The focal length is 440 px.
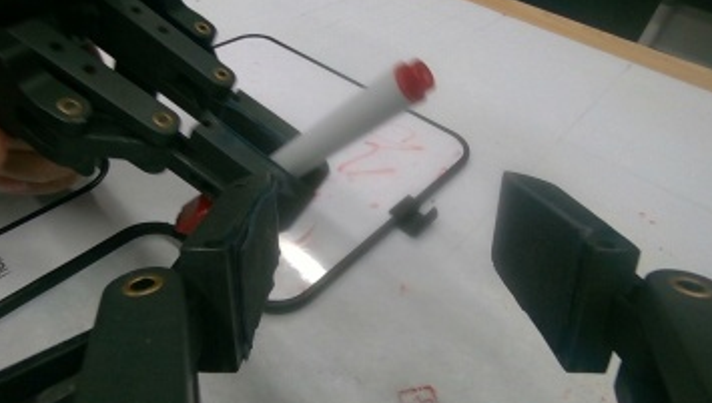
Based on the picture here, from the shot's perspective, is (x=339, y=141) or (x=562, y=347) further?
(x=339, y=141)

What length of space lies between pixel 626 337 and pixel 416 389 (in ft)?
0.345

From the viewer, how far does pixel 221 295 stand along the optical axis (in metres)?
0.069

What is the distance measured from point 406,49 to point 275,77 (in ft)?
0.376

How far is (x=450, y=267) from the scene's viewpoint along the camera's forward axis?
0.665 ft

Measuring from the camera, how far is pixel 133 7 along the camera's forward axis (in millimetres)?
139

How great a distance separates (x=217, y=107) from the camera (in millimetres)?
145

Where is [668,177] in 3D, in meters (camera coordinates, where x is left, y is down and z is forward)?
(-0.189, -0.015, 0.262)

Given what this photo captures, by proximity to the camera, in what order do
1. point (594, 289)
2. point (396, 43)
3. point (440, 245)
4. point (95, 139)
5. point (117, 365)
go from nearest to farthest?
point (117, 365), point (594, 289), point (95, 139), point (440, 245), point (396, 43)

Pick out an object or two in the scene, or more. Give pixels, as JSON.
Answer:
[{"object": "red plug", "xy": [416, 77]}]

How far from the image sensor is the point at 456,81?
1.053ft

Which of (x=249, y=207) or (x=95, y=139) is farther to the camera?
(x=95, y=139)

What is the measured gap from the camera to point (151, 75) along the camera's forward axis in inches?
5.76

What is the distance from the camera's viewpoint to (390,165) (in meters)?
0.243

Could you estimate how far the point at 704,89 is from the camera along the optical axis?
1.214 ft

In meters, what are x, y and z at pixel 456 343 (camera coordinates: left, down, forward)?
(-0.040, 0.057, 0.177)

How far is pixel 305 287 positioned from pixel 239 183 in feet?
0.324

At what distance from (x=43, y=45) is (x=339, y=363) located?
0.458 feet
